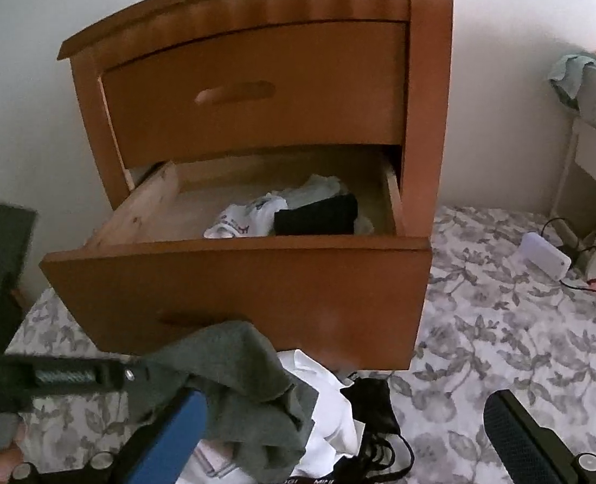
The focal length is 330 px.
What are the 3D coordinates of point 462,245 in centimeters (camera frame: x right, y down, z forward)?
(32.6, -0.1, 60.8)

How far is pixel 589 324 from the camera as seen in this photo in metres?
0.402

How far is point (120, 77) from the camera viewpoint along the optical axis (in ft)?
1.133

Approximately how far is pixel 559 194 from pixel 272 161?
27.65 inches

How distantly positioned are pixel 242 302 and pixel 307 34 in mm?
274

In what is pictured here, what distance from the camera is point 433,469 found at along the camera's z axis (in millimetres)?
291

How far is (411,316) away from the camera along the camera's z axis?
24.2 centimetres

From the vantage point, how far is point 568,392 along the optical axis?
0.320 m

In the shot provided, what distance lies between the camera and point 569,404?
30.4 cm

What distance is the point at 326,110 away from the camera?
349mm

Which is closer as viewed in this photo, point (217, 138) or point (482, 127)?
point (217, 138)

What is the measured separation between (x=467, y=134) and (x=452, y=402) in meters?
0.569

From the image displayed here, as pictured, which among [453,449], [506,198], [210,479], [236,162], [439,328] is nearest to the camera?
[210,479]

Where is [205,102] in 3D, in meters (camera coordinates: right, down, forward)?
(-0.112, -0.168, 0.363)

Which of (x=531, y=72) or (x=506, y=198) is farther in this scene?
(x=506, y=198)

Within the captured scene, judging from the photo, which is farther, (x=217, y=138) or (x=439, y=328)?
(x=439, y=328)

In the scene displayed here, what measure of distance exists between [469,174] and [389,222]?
49.2cm

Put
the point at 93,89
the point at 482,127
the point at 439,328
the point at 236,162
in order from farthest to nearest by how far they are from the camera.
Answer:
1. the point at 482,127
2. the point at 236,162
3. the point at 439,328
4. the point at 93,89

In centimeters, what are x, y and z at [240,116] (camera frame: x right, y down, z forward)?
(-6.9, -14.8, 36.7)

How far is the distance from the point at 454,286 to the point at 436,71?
36.5cm

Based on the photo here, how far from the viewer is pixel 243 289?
0.827 ft

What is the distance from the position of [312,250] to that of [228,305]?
0.092 m

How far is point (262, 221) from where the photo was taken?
0.387m
